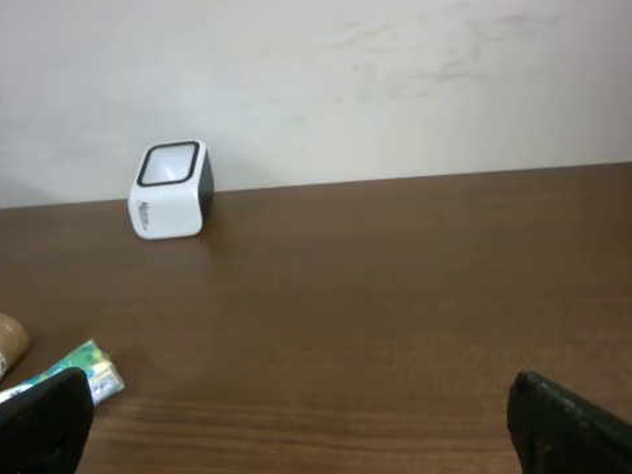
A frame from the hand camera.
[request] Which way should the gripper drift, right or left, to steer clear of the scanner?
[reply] right
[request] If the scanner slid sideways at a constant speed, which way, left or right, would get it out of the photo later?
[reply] right
